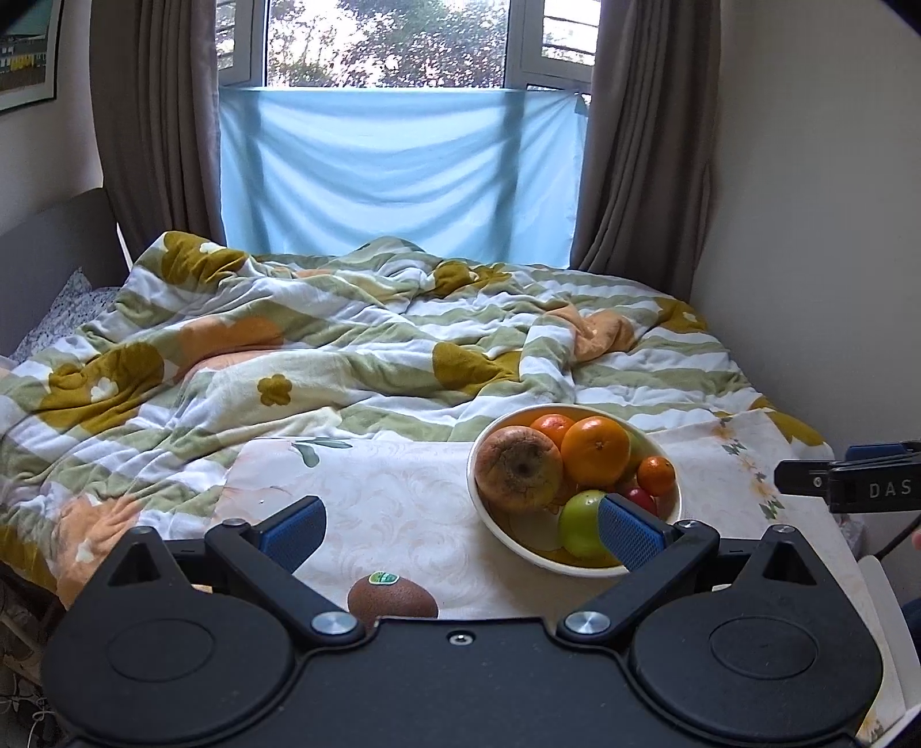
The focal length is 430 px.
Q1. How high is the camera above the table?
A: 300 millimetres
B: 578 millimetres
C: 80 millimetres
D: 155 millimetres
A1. A

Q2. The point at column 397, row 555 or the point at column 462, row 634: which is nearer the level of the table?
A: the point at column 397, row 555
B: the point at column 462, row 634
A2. A

